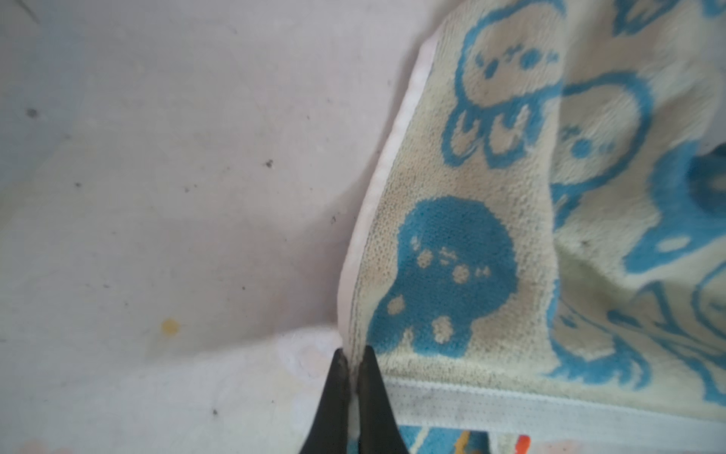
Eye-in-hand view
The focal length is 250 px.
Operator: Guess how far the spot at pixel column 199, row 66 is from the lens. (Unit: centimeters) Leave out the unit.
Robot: 8.9
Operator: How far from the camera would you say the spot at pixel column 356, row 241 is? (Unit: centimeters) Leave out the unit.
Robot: 9.9
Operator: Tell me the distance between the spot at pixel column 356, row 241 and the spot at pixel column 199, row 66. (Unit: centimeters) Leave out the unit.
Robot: 8.1
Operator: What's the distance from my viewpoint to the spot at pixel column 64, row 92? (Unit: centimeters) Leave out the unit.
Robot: 8.1
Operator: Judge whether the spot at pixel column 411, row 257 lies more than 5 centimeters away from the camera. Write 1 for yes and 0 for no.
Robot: 1
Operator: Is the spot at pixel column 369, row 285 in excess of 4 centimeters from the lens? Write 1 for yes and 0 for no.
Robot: 1
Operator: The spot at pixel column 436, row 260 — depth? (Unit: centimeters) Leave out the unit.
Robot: 9.7
